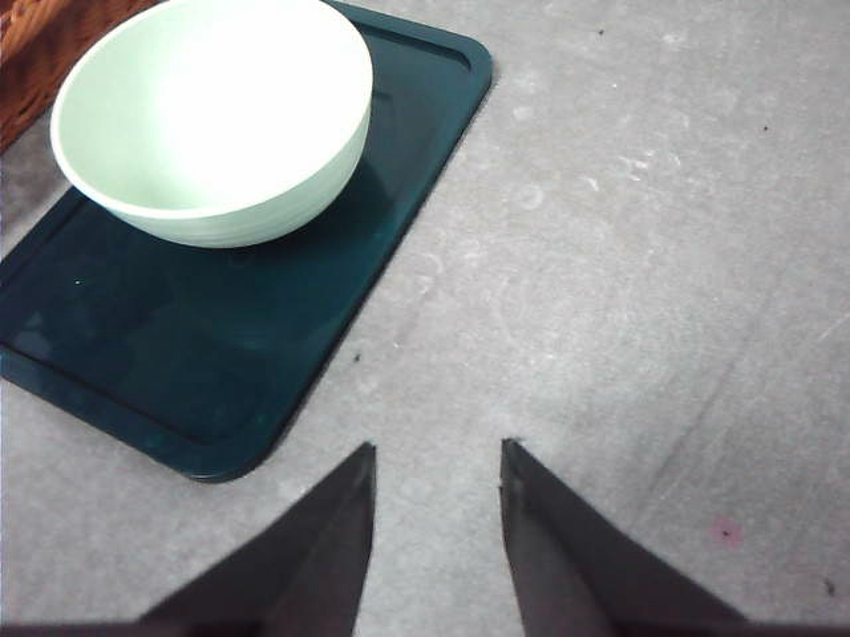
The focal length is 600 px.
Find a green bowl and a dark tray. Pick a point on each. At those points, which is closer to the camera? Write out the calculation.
Green bowl: pixel (213, 120), depth ≈ 29.6 cm
Dark tray: pixel (160, 360), depth ≈ 25.8 cm
Compare the depths: 25.8 < 29.6
Answer: dark tray
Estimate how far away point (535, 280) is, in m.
0.274
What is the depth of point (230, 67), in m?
0.290
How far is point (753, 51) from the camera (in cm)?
33.7
